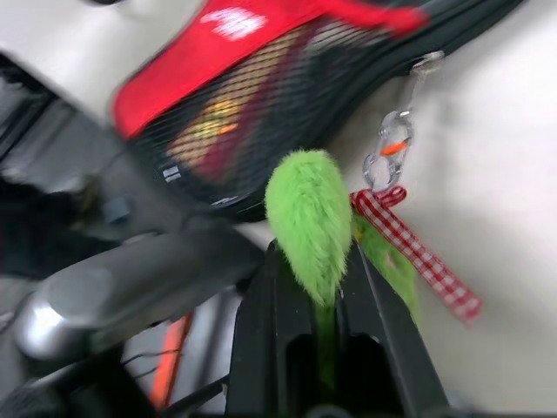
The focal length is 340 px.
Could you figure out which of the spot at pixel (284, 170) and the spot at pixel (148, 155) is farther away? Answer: The spot at pixel (148, 155)
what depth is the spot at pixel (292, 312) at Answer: Around 6.4 centimetres
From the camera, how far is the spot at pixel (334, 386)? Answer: Around 6.4 centimetres
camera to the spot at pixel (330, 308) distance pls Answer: Around 6.6 centimetres
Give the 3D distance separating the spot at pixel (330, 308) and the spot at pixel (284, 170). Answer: Around 3.3 centimetres
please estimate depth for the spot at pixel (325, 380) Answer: Around 6.4 centimetres
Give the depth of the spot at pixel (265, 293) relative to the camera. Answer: Around 6.7 centimetres
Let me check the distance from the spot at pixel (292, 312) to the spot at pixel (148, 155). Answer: Around 12.7 centimetres
